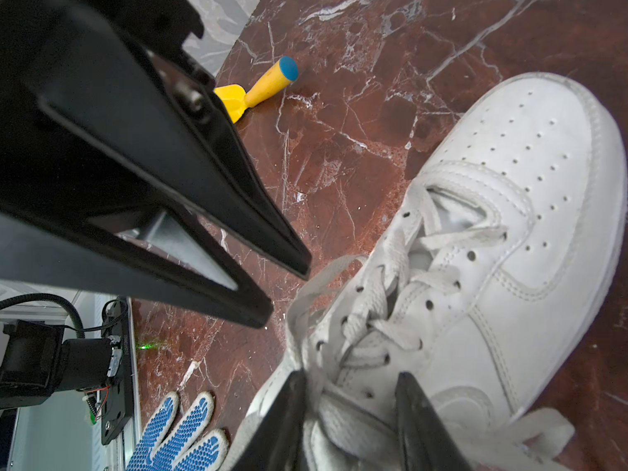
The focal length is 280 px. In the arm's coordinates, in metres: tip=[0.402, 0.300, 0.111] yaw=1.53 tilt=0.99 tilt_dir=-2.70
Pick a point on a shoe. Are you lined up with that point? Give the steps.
Shoe: at (470, 302)
Where the gripper would land if it went straight down: (344, 384)
Offset right in the image ≈ 0.037 m
Offset up in the image ≈ 0.026 m
Image right, in the arm's axes = (cos(yaw), sin(yaw)) = (cos(1.53), sin(1.53)) = (0.041, 0.999)
Image up, in the arm's axes = (-sin(yaw), cos(yaw)) = (-0.999, 0.041)
Move = offset right · image right + offset up · image up = 0.037 · (0.041, 0.999) + 0.026 · (-0.999, 0.041) = (-0.024, 0.038) m
Target = tip + move = (0.402, 0.300) + (-0.024, 0.038) = (0.378, 0.338) m
Distance to move = √((-0.024)² + 0.038²) = 0.045 m
Lined up (within 0.02 m)? 0.045 ≥ 0.02, so no
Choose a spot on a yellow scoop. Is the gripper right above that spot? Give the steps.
Yellow scoop: at (284, 72)
Where the gripper would land if it went straight down: (344, 384)
Offset right in the image ≈ -0.130 m
Offset up in the image ≈ 0.277 m
Image right, in the arm's axes = (cos(yaw), sin(yaw)) = (cos(1.53), sin(1.53)) = (0.041, 0.999)
Image up, in the arm's axes = (-sin(yaw), cos(yaw)) = (-0.999, 0.041)
Move = offset right · image right + offset up · image up = -0.130 · (0.041, 0.999) + 0.277 · (-0.999, 0.041) = (-0.282, -0.119) m
Target = tip + move = (0.402, 0.300) + (-0.282, -0.119) = (0.120, 0.181) m
Distance to move = √((-0.282)² + (-0.119)²) = 0.306 m
Lined up (within 0.02 m)? 0.306 ≥ 0.02, so no
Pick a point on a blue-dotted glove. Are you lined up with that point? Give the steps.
Blue-dotted glove: at (160, 454)
Where the gripper would land if it went straight down: (344, 384)
Offset right in the image ≈ -0.316 m
Offset up in the image ≈ -0.094 m
Image right, in the arm's axes = (cos(yaw), sin(yaw)) = (cos(1.53), sin(1.53)) = (0.041, 0.999)
Image up, in the arm's axes = (-sin(yaw), cos(yaw)) = (-0.999, 0.041)
Move = offset right · image right + offset up · image up = -0.316 · (0.041, 0.999) + (-0.094) · (-0.999, 0.041) = (0.081, -0.320) m
Target = tip + move = (0.402, 0.300) + (0.081, -0.320) = (0.483, -0.020) m
Distance to move = √(0.081² + (-0.320)²) = 0.330 m
Lined up (within 0.02 m)? 0.330 ≥ 0.02, so no
